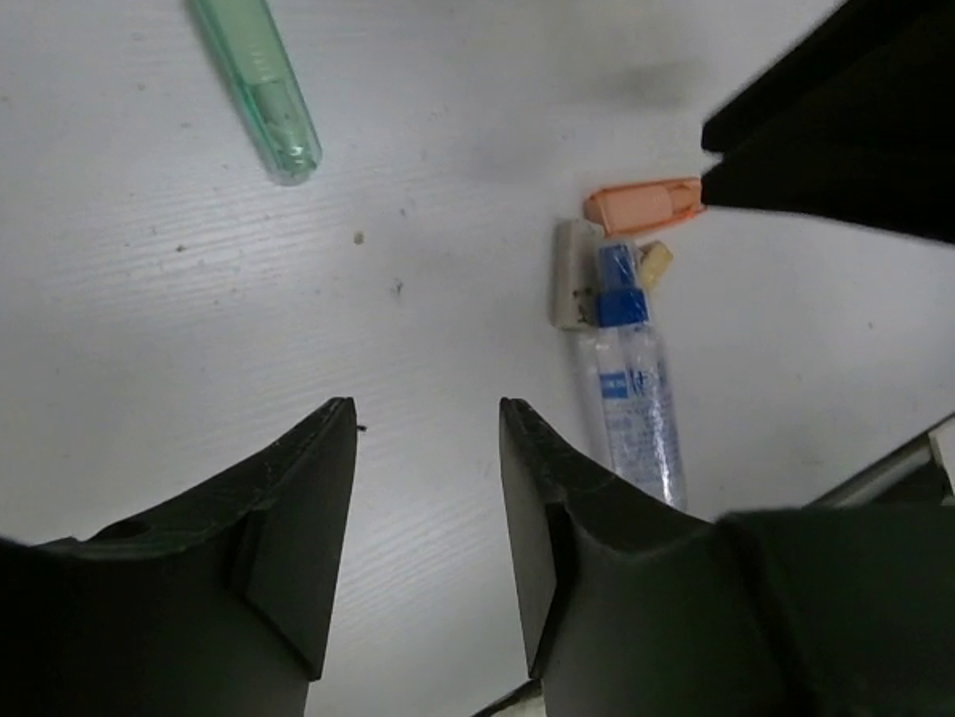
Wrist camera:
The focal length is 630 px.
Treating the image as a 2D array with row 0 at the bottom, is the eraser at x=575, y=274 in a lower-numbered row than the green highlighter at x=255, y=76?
yes
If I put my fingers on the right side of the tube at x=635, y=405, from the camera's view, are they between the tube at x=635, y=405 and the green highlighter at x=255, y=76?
no
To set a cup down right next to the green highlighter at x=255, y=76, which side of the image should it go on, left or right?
left
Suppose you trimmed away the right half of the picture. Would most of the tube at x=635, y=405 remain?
no
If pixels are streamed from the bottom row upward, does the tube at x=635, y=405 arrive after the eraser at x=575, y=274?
no
